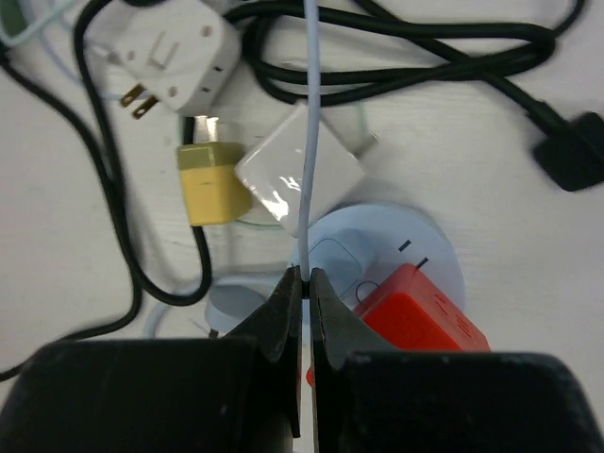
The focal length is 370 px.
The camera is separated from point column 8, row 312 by 28.6 centimetres.
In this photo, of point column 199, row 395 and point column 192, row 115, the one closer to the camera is point column 199, row 395.
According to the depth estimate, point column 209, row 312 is 25.7 centimetres from the camera.
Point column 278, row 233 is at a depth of 24.4 centimetres.
